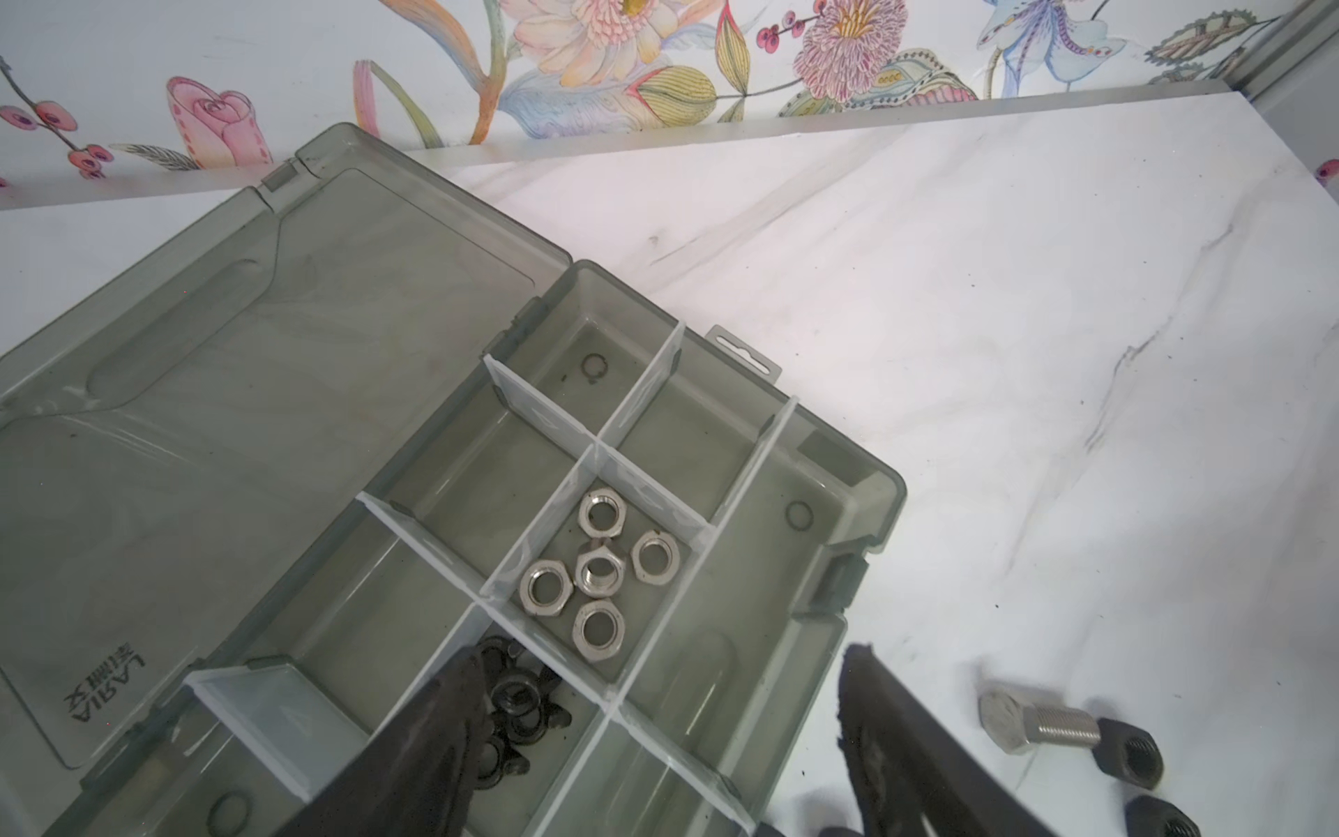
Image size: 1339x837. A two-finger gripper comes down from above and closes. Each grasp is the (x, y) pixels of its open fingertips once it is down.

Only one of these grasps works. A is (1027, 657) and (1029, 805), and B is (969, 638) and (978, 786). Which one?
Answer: A

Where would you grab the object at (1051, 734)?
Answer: [[1059, 680], [1069, 774]]

